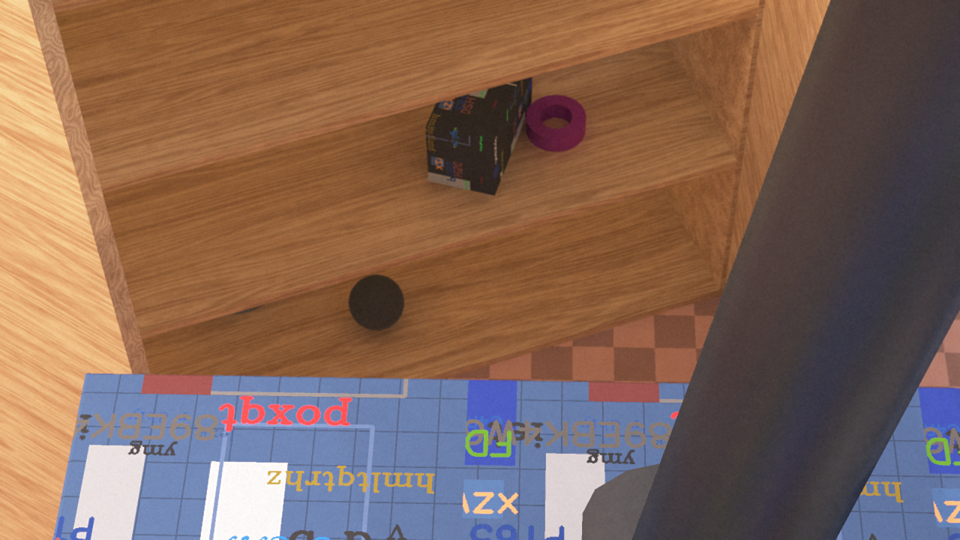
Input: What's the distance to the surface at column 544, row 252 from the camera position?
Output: roughly 2.0 m
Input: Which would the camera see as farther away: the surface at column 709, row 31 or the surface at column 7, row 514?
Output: the surface at column 709, row 31
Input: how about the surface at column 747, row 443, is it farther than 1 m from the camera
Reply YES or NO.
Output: NO
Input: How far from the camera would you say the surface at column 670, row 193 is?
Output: roughly 2.1 m
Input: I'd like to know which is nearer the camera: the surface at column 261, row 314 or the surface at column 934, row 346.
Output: the surface at column 934, row 346
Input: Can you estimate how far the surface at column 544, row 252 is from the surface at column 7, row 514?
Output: roughly 0.7 m
